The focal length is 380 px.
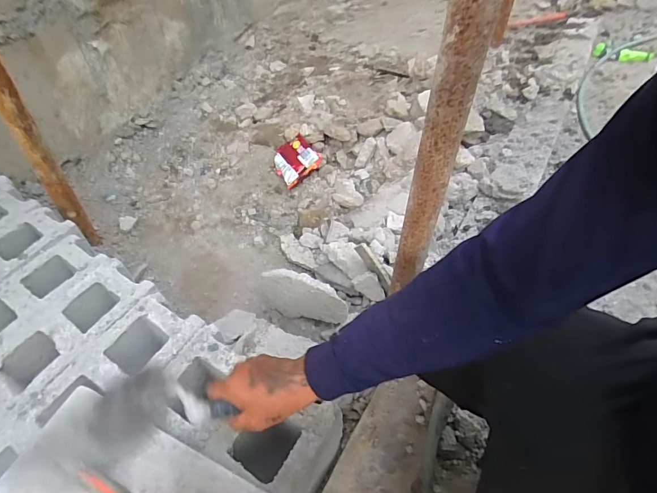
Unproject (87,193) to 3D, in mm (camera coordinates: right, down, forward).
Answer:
(-682, -151, 1017)

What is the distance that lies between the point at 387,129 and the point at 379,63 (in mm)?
582

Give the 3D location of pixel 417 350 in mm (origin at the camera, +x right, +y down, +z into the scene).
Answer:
(84, 99, 375)

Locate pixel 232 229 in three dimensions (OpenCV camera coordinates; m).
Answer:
(-0.251, -0.045, 0.967)

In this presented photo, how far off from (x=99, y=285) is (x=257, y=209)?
483mm

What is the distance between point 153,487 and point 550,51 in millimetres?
1777

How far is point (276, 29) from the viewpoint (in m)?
1.63

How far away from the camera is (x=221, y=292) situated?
842 mm

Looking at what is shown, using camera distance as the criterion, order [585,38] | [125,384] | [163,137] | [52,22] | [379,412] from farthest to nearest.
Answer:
[585,38] → [163,137] → [52,22] → [379,412] → [125,384]

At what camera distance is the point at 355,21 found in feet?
6.03

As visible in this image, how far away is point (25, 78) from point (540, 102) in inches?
56.00

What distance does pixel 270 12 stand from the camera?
162.2 centimetres

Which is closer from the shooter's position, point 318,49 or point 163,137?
point 163,137

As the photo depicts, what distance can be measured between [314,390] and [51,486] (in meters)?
0.33

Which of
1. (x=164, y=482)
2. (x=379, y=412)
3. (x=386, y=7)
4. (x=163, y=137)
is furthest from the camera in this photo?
(x=386, y=7)

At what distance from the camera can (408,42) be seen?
5.333 ft

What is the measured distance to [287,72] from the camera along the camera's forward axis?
1446 mm

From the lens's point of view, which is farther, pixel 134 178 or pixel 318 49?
pixel 318 49

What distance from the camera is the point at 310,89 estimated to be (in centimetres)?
132.6

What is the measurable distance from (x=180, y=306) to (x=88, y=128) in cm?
67.6

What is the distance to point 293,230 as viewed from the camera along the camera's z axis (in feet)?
3.22

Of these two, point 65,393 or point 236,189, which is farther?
point 236,189

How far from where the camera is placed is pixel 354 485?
54.8 cm
